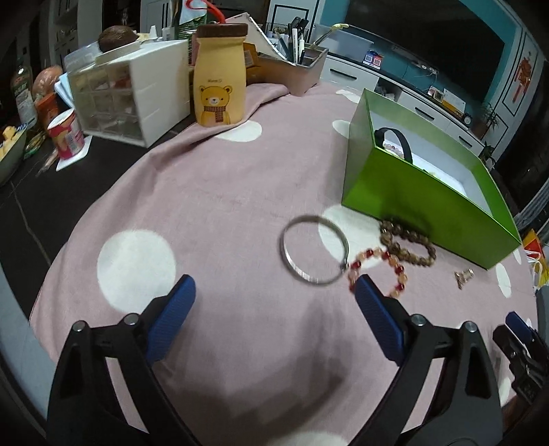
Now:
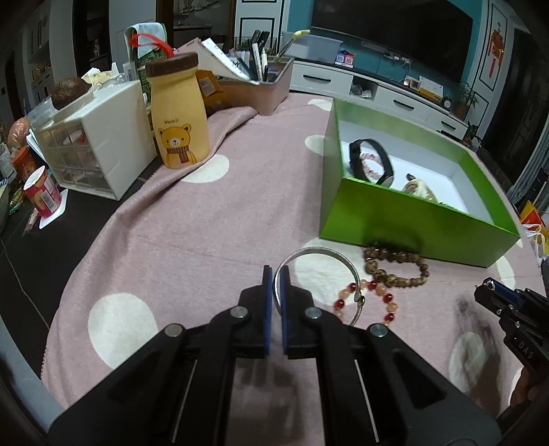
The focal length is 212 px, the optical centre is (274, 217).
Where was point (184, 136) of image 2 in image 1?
[224, 96]
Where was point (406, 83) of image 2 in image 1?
[429, 93]
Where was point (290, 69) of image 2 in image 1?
[323, 58]
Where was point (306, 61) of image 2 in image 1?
[335, 55]
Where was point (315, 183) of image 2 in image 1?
[340, 159]
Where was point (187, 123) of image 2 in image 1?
[229, 85]
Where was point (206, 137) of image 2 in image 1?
[243, 103]
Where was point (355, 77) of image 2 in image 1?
[381, 79]
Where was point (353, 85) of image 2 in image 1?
[377, 86]
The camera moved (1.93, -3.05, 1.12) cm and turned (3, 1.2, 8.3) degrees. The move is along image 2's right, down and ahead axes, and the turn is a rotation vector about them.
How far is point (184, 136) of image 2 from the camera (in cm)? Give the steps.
Match in image 1: (224, 96)
Lens distortion: too large to triangulate
Depth by eye ≈ 21.7 cm
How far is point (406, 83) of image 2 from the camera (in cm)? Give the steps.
Match in image 1: (429, 93)
Lens distortion: too large to triangulate
Depth by eye ≈ 148.8 cm
